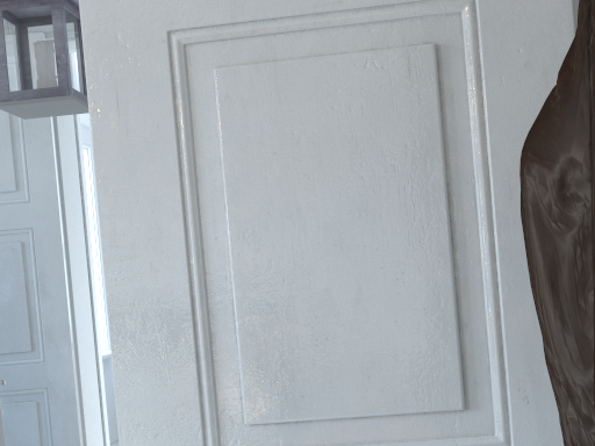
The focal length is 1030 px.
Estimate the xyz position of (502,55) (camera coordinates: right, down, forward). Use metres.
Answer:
(0.27, -0.22, 1.37)

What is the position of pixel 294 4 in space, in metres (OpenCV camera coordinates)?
(0.00, -0.29, 1.42)

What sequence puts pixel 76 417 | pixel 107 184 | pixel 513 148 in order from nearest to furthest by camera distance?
1. pixel 513 148
2. pixel 107 184
3. pixel 76 417

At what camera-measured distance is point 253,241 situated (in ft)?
4.64

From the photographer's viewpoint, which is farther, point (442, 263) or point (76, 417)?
point (76, 417)

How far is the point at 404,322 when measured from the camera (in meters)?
1.38

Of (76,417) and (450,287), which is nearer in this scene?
(450,287)

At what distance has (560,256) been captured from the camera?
1.06 meters

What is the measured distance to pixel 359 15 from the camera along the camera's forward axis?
141cm

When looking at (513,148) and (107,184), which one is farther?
(107,184)

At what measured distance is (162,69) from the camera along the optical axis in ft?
4.75

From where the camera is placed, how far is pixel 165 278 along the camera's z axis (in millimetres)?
1433

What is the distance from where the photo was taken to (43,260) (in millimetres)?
4642

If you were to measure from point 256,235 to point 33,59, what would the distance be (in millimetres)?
1813

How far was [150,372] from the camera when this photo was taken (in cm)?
143

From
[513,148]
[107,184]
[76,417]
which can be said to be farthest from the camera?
[76,417]

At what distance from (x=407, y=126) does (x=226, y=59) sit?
0.27m

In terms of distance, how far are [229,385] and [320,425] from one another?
14 cm

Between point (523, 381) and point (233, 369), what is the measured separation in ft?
1.30

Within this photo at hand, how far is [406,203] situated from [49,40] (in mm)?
1905

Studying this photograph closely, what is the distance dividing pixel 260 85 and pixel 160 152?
17cm

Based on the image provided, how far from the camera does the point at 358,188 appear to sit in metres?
1.40

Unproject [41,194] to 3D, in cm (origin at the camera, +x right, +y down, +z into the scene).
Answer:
(-114, -12, 466)
